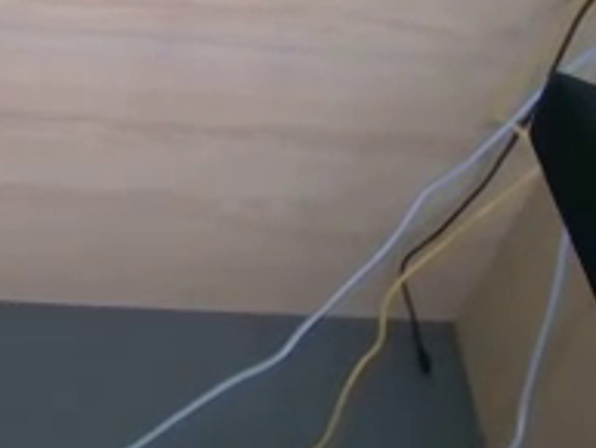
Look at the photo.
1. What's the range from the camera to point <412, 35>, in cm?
98.9 centimeters.
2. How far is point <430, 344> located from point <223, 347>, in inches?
9.7 inches.
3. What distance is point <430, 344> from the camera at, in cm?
130.7 centimeters.
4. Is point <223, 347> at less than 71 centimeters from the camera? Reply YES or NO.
NO.
